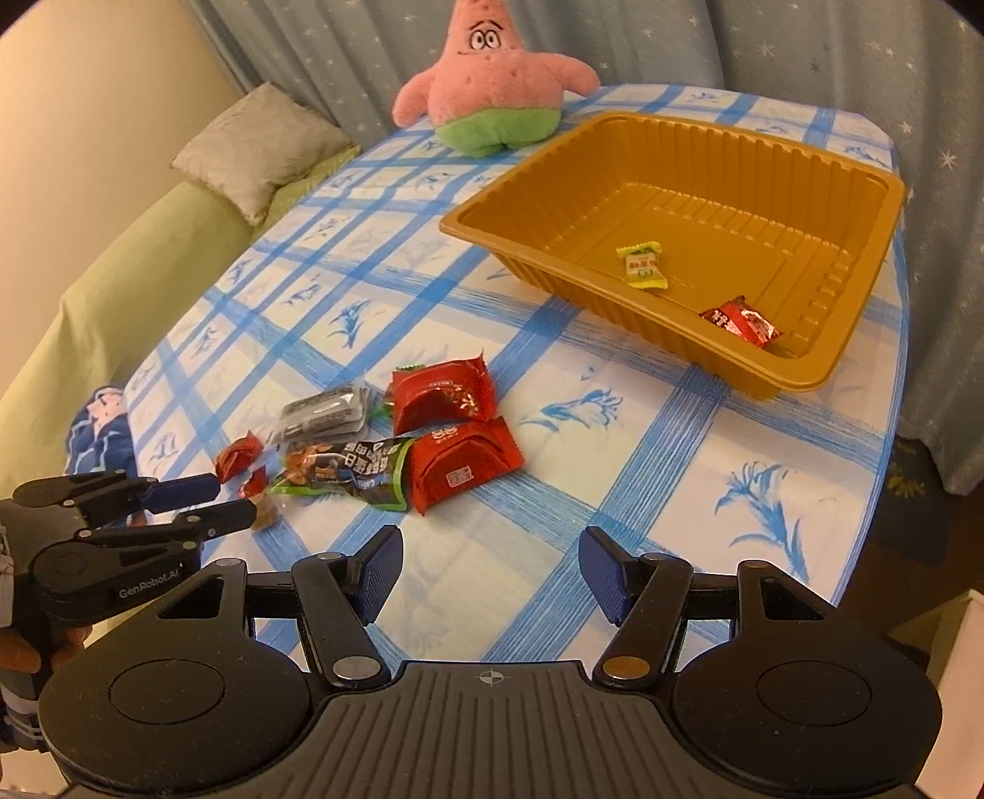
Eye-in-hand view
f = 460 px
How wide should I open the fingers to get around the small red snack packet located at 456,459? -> My estimate is 3.5 cm.
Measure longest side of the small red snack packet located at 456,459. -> 5.9 cm.
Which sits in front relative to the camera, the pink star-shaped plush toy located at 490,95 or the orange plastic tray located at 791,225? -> The orange plastic tray is closer.
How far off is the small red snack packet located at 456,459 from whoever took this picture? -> The depth is 23.9 cm.
